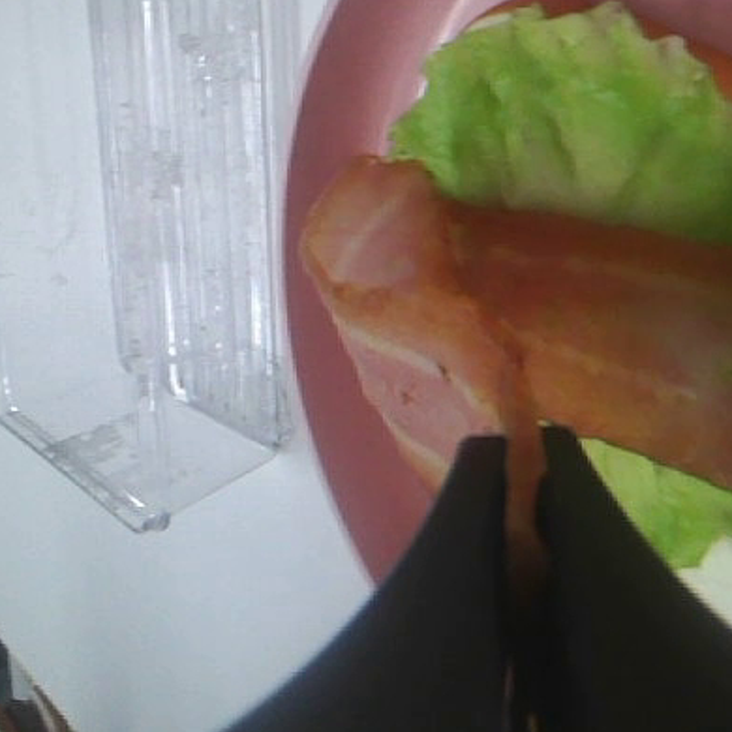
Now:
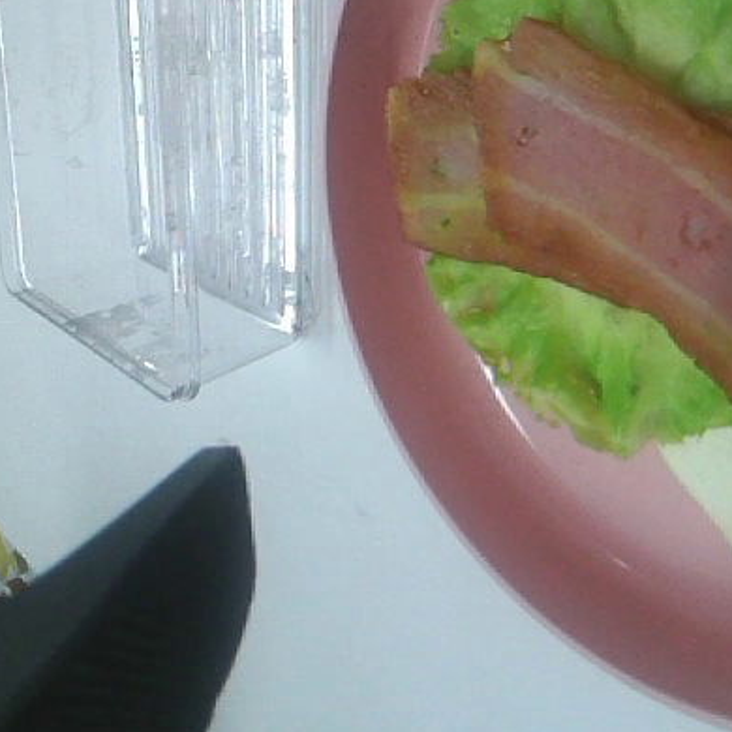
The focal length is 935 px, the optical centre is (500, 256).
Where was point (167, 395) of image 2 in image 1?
[139, 526]
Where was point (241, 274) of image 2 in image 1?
[221, 388]
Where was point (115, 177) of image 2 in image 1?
[99, 290]
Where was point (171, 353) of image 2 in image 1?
[146, 479]
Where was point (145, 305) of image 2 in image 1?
[127, 424]
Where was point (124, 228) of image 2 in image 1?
[110, 343]
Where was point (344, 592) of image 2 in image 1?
hidden
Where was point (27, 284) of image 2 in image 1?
[11, 407]
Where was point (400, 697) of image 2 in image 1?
out of view
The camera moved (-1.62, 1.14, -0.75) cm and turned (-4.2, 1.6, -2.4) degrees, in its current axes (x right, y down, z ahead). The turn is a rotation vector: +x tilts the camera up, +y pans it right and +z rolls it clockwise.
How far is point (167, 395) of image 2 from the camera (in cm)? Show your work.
Match in image 1: (139, 526)
Lens distortion: small
Without the rotation = (139, 526) rotated by (4.2, -1.6, 2.4) degrees = (106, 440)
Disparity in x = 106 - 167 = -61 px
Pixels from centre = 106 - 500 = -394 px
Depth = (focal length · move right - pixels from centre · move ahead) / disparity = (935 · (-1.62) - (-394) · (-0.75)) / (-61) = (-1514.7 - 295.5) / (-61) = -1810.2 / (-61) = 29.7 cm
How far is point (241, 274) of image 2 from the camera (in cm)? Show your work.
Match in image 1: (221, 388)
Lens distortion: small
Without the rotation = (221, 388) rotated by (4.2, -1.6, 2.4) degrees = (191, 307)
Disparity in x = 191 - 241 = -50 px
Pixels from centre = 191 - 500 = -309 px
Depth = (focal length · move right - pixels from centre · move ahead) / disparity = (935 · (-1.62) - (-309) · (-0.75)) / (-50) = (-1514.7 - 231.75) / (-50) = -1746.45 / (-50) = 34.9 cm
